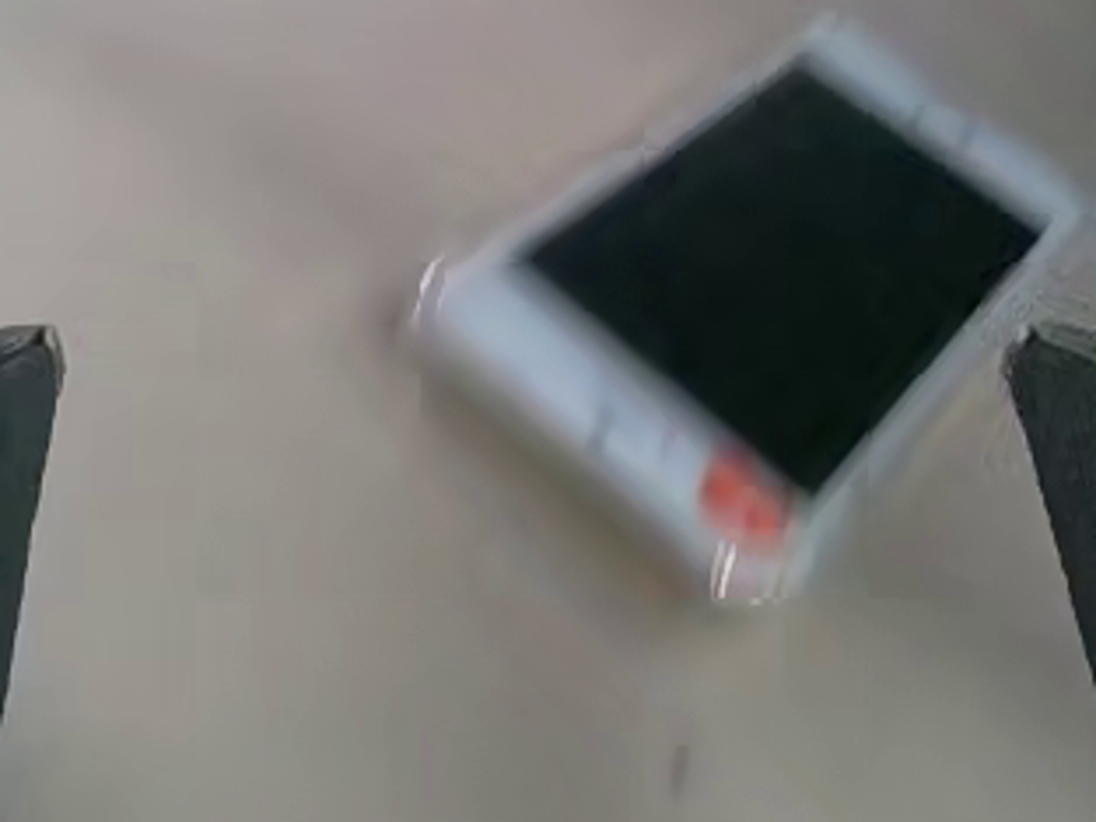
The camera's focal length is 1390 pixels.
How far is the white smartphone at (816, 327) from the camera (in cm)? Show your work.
Real span ~ 5.8 cm
Edges: (614, 158), (925, 419)
Apparent span = sqrt((925 - 614)**2 + (419 - 158)**2) = 406 px
Depth = focal length * real span / apparent span = 1390 * 5.8 / 406 = 19.9 cm
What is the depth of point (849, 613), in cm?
16.6
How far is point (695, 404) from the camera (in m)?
0.177
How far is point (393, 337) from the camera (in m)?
0.177
